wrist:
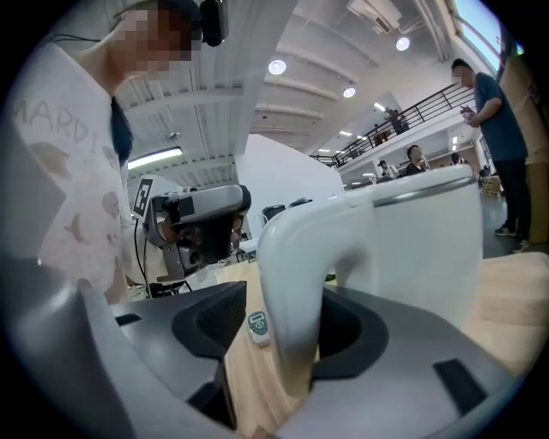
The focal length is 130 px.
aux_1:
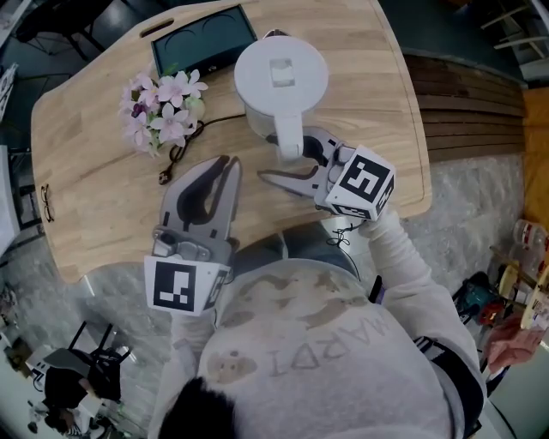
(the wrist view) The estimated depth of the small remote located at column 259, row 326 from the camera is 25 centimeters.
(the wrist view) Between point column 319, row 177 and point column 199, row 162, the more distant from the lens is point column 319, row 177.
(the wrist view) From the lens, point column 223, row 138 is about 226 centimeters away.
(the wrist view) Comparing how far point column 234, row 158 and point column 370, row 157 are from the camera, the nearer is point column 234, row 158.
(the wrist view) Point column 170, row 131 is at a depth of 156 centimeters.
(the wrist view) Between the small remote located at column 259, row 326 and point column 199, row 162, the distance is 356 centimeters.
